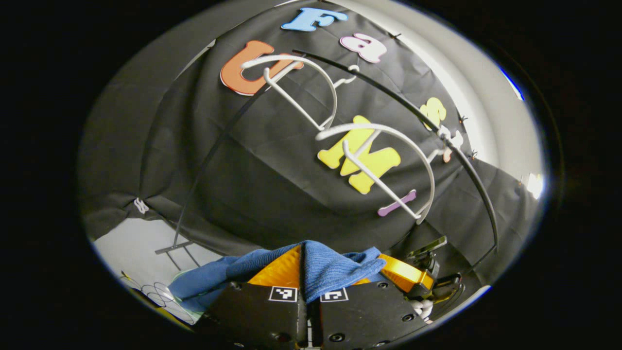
Prompt: So which is further, point (285, 224) or the thin dark rail at (403, 101)?
Response: Point (285, 224).

Prompt: Say the depth of point (225, 178). (Unit: inches)
Response: About 24.4in.

Prompt: how far is it the thin dark rail at (403, 101) to point (225, 178)
(Unit: inches)
Response: About 27.6in.

Prompt: Say which is more distant from the camera: point (248, 112) or point (333, 169).
Response: Point (333, 169).

Prompt: In this picture, how far from the camera is point (312, 219)? (Unit: inches)
Response: About 29.1in.

Prompt: How far does the camera sit from point (401, 171)? (Unit: inches)
Response: About 25.9in.

Prompt: Estimate depth: point (434, 116). (Unit: inches)
Response: About 22.2in.

